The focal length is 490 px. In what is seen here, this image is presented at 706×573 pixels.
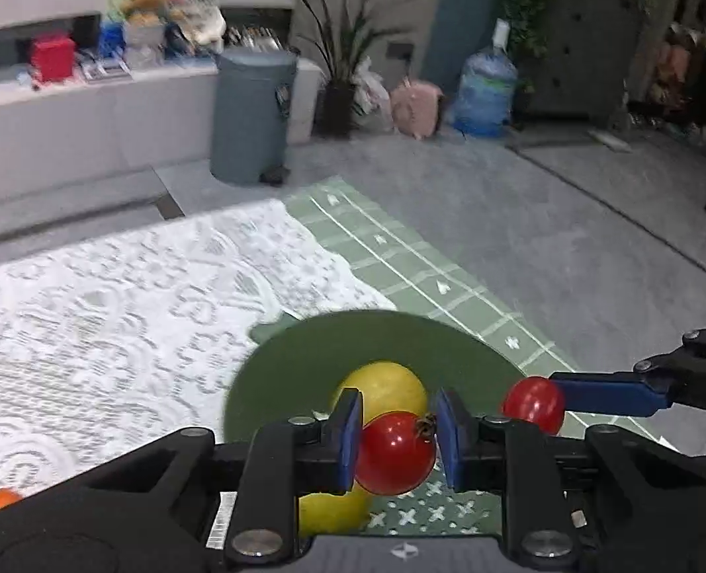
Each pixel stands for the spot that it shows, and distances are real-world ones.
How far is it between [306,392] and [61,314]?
24.5cm

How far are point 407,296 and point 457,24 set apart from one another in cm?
221.6

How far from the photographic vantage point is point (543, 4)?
6.890ft

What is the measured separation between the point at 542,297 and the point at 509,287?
97 millimetres

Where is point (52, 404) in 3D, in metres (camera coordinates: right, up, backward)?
(-0.231, -0.089, -0.318)

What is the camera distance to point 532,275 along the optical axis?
53.28 inches

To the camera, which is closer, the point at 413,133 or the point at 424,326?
the point at 424,326

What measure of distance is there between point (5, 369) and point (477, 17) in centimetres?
257.3

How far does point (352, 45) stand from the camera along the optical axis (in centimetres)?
173.1

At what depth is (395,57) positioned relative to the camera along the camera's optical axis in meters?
2.160

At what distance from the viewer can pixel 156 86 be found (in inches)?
53.36

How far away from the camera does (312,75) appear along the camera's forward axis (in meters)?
1.673

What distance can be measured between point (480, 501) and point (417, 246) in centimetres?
33.1

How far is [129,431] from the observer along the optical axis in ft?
1.040

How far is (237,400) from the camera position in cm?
26.7

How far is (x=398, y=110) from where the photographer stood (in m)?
2.066

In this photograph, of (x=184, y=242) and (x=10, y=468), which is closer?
(x=10, y=468)

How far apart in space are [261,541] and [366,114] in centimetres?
205.8

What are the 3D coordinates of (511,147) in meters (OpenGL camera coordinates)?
(0.766, 0.688, -2.267)

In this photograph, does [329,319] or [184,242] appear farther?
[184,242]

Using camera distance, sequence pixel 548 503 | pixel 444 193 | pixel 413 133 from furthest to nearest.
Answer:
pixel 413 133 > pixel 444 193 > pixel 548 503

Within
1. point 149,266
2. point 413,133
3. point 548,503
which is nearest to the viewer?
point 548,503

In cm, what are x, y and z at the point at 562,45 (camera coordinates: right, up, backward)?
(112.1, 133.6, -230.9)
